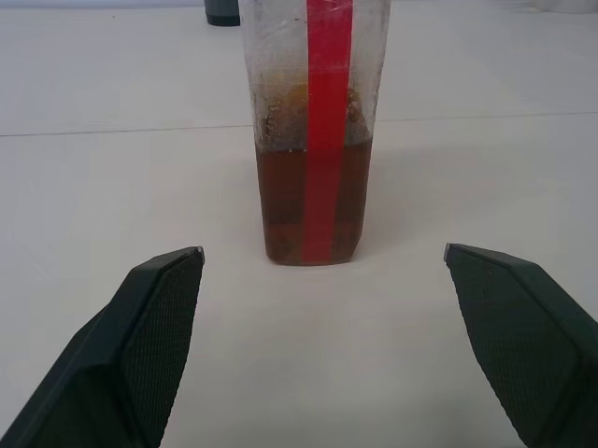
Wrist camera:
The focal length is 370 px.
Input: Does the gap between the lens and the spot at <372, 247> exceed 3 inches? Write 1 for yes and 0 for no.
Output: 1
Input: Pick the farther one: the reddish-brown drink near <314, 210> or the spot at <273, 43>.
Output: The reddish-brown drink near <314, 210>
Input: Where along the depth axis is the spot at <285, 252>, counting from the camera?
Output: 6.2 inches
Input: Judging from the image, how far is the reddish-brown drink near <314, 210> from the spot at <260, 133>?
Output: 1.4 inches
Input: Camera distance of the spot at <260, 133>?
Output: 5.2 inches
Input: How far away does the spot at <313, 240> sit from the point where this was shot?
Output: 6.0 inches
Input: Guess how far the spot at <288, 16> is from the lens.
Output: 4.2 inches
